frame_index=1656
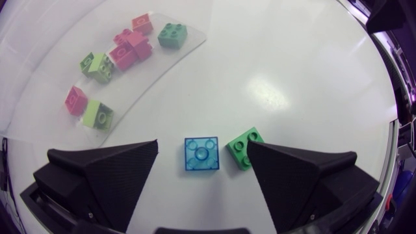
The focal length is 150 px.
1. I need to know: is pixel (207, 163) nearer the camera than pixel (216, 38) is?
Yes.
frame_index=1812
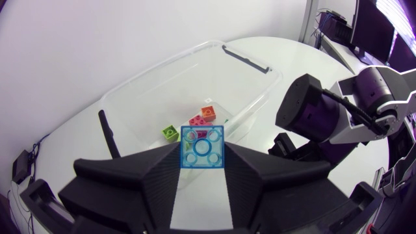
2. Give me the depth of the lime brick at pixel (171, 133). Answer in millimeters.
Depth: 340 millimetres.
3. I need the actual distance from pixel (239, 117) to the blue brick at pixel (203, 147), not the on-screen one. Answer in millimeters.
Close to 85 millimetres.
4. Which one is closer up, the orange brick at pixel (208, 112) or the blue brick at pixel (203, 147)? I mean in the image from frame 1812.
The blue brick, by the look of it.
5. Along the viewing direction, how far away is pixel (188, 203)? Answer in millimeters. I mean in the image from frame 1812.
It's roughly 254 millimetres from the lens.
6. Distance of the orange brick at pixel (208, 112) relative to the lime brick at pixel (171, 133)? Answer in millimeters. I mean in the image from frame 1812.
Around 106 millimetres.
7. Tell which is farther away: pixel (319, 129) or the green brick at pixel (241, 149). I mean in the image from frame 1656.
That would be pixel (319, 129).
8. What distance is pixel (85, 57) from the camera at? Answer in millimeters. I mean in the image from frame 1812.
It's about 365 millimetres away.
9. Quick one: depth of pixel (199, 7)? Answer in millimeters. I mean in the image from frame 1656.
140 millimetres.
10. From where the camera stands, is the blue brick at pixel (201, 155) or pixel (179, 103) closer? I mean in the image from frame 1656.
The blue brick at pixel (201, 155), by the look of it.
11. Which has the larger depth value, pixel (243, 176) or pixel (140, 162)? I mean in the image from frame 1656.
Pixel (243, 176) is deeper.
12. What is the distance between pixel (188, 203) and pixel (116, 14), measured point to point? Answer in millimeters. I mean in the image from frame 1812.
Around 556 millimetres.
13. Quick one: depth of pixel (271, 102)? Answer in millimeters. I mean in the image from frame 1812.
409 millimetres or so.
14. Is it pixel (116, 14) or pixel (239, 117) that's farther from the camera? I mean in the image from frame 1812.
Farther: pixel (116, 14)
